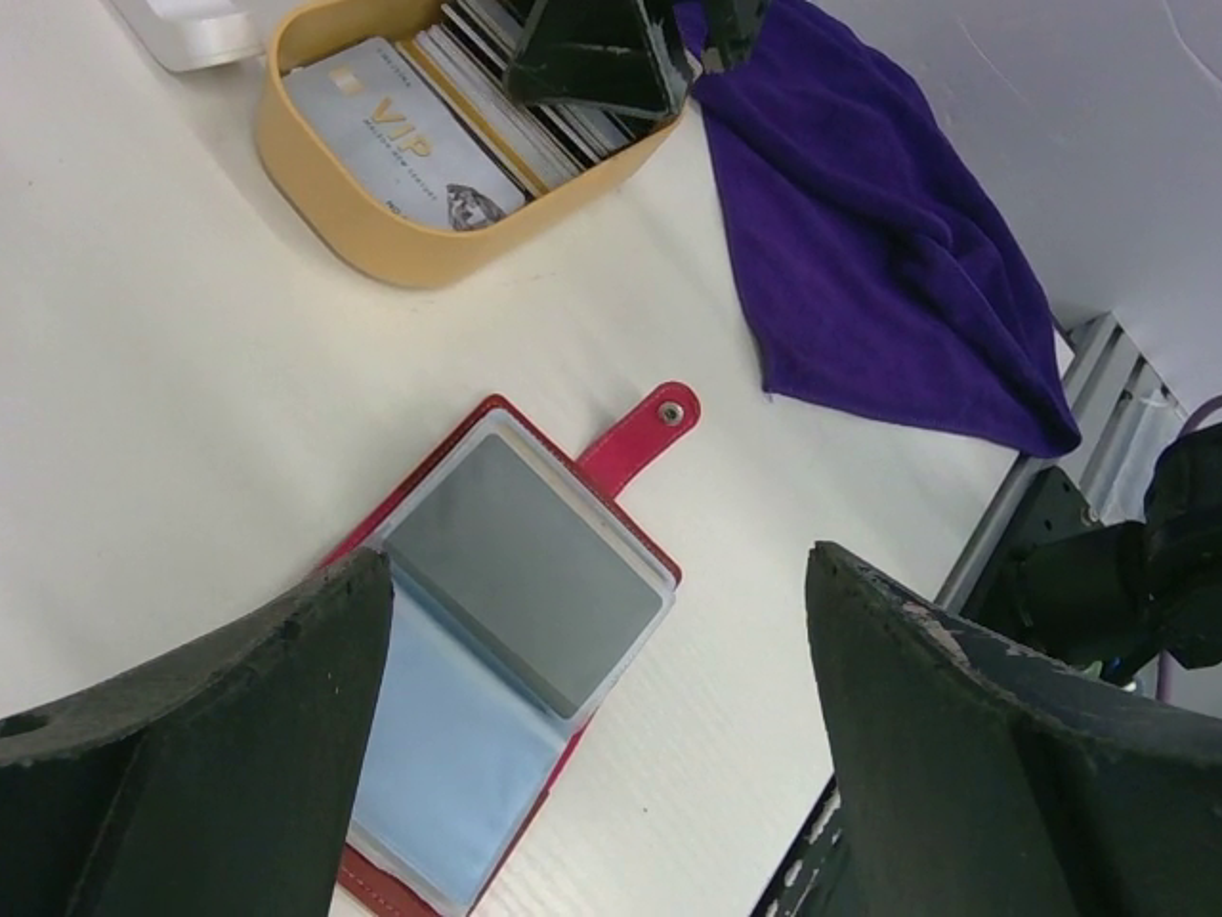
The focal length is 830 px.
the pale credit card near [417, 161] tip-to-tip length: 81 mm
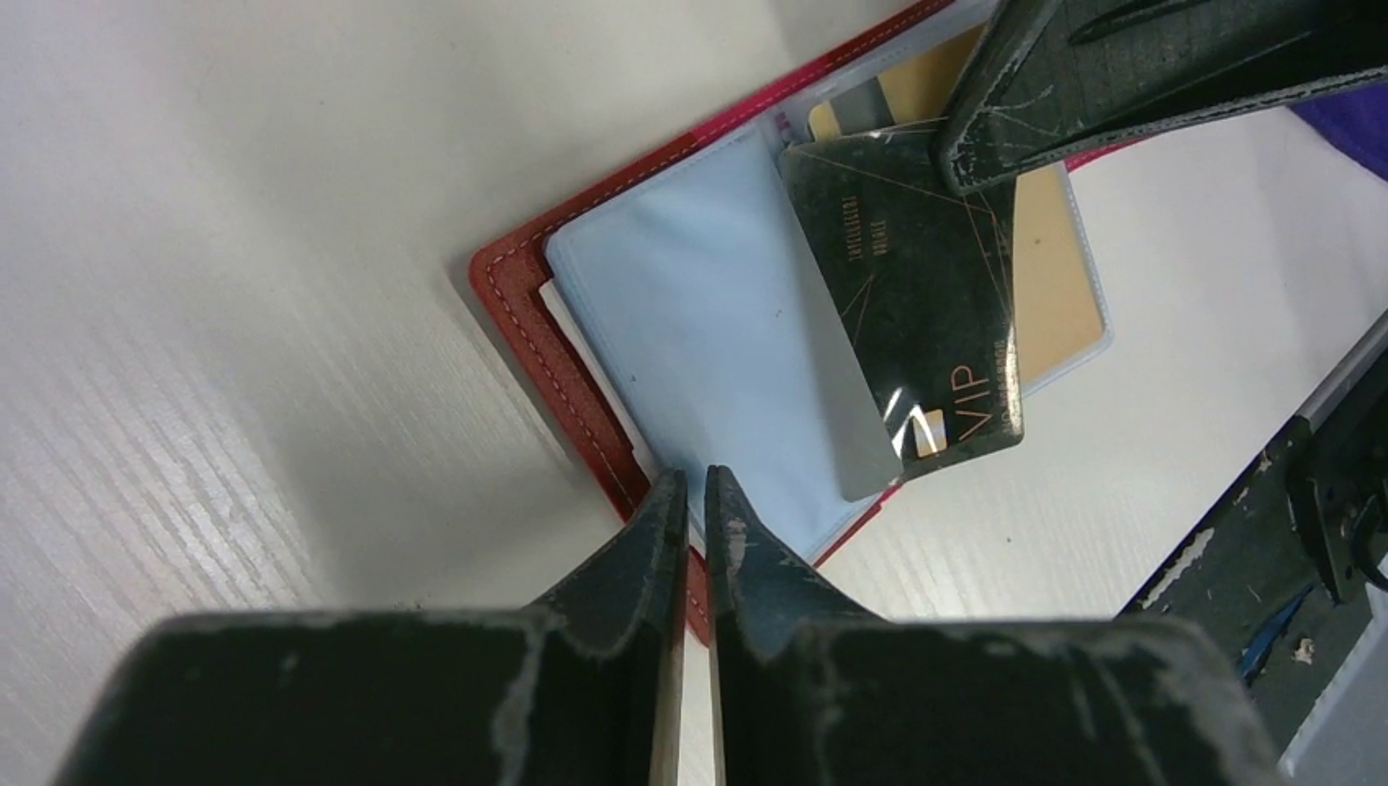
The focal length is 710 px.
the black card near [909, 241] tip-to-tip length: 83 mm
